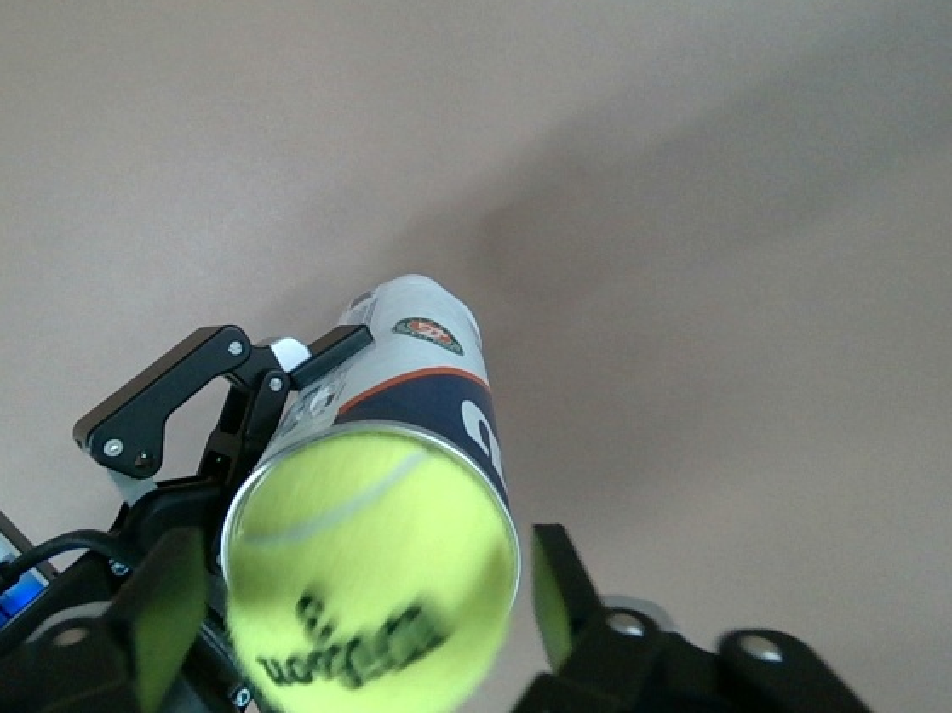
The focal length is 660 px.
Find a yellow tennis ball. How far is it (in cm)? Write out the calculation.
Pixel: (373, 579)
Edges: (227, 571), (516, 571)
Apparent size = 516 - 227 = 289 px
Actual size ~ 6.5 cm
Depth = focal length * actual size / apparent size = 660 * 6.5 / 289 = 14.8 cm
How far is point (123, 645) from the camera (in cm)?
11.4
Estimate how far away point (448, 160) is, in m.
0.400
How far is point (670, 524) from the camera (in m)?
0.453
